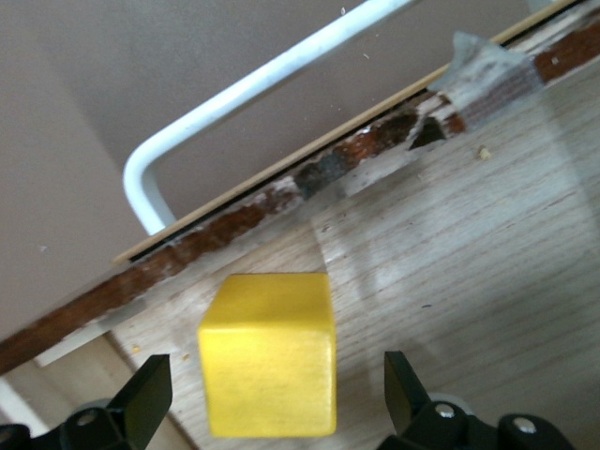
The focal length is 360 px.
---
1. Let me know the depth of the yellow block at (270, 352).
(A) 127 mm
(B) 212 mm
A
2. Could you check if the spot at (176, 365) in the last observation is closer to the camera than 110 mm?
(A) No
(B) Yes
A
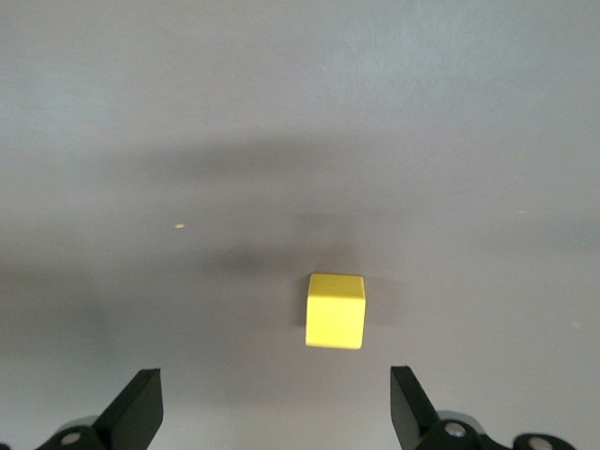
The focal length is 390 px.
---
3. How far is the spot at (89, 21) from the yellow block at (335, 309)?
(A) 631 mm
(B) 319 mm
B
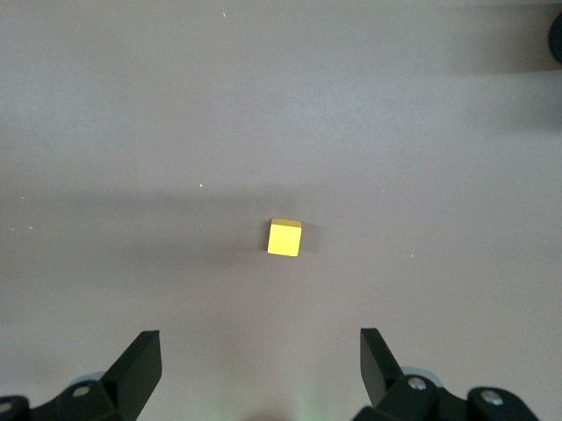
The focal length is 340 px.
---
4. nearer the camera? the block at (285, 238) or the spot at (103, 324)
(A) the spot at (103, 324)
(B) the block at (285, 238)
B
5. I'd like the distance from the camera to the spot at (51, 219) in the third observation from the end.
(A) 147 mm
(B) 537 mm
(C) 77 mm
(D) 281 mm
D
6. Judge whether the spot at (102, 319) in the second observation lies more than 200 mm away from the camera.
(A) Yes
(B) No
A
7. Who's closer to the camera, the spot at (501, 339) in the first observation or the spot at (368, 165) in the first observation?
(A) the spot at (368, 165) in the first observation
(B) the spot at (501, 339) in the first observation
A
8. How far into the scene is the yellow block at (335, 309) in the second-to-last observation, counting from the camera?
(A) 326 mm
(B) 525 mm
A
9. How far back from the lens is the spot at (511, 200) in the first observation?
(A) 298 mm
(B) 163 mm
B
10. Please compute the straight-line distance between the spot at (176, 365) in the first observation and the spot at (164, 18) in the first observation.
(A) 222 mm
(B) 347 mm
A
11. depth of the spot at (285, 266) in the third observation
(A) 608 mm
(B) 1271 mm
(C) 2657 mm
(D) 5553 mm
A
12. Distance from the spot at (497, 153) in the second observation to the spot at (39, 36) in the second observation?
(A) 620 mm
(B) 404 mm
B
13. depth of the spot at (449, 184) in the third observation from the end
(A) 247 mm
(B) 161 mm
B
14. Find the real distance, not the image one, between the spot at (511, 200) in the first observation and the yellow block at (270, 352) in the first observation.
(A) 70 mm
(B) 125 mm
B
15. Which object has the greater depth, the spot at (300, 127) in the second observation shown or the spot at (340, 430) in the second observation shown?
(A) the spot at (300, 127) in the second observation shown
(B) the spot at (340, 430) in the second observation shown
B
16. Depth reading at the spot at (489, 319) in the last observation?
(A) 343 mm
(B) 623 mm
B
